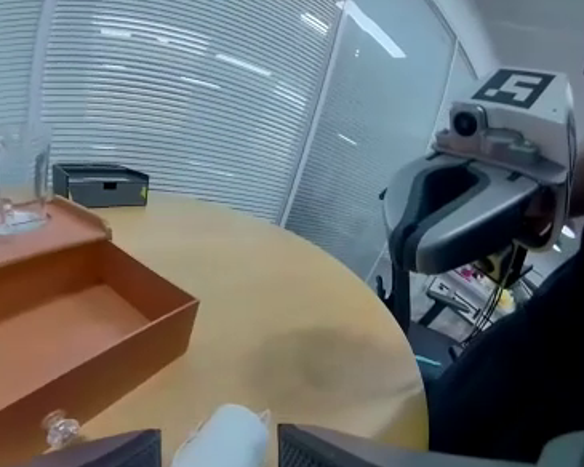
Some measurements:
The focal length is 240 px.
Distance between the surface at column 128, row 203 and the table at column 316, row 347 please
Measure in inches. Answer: Roughly 21.2in.
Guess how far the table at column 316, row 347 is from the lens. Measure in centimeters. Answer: The table at column 316, row 347 sits about 24.8cm away.
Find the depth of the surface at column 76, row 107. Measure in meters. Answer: Roughly 0.584m.
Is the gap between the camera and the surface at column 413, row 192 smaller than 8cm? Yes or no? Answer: no
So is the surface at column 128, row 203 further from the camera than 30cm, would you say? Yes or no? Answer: yes
